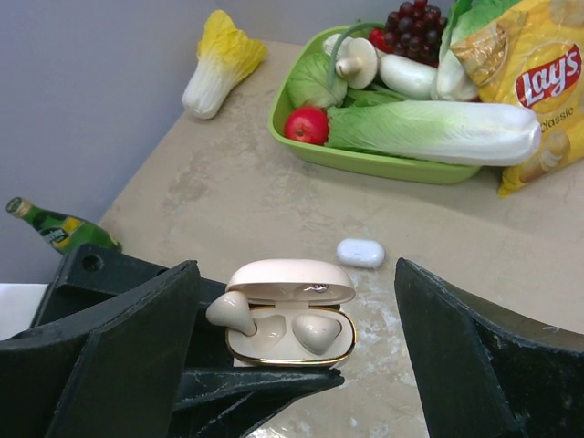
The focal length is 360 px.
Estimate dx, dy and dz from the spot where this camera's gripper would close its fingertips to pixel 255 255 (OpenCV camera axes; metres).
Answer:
(-0.068, 0.032, 0.418)

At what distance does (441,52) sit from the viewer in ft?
1.586

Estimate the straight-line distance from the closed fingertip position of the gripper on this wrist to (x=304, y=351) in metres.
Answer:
0.034

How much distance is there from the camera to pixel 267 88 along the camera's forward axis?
0.739 m

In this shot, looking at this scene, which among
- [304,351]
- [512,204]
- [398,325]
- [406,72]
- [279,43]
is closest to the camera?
[304,351]

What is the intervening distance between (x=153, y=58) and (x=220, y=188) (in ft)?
1.028

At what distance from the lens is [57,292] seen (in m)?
0.152

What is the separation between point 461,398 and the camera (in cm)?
8.7

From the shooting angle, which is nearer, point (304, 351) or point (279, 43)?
point (304, 351)

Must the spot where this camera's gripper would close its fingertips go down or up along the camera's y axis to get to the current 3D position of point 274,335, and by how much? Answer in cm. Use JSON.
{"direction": "down", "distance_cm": 2.7}

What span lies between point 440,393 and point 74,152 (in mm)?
732

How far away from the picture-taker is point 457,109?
0.417m

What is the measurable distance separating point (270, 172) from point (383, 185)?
0.653 ft

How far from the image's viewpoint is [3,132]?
0.553m

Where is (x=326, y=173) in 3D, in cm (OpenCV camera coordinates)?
(4.5, -8.5, 60.3)

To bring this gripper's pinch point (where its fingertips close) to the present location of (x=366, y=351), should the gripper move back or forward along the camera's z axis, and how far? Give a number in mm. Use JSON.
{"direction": "forward", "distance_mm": 310}

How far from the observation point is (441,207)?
52.2 cm

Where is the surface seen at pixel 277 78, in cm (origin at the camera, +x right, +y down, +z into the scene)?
(-4.5, -30.5, 74.5)

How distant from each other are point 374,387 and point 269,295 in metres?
0.353

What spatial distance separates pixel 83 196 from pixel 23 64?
0.788 ft

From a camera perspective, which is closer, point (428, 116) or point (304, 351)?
point (304, 351)

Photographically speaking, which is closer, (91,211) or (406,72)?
(406,72)

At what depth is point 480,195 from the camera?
51.4 cm

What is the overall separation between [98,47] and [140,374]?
2.318 feet

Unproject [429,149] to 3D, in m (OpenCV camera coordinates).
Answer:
(0.160, -0.093, 0.439)

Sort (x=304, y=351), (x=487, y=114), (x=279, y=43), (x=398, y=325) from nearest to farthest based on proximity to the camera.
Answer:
(x=304, y=351) → (x=487, y=114) → (x=398, y=325) → (x=279, y=43)

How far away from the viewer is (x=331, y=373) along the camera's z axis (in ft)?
0.475
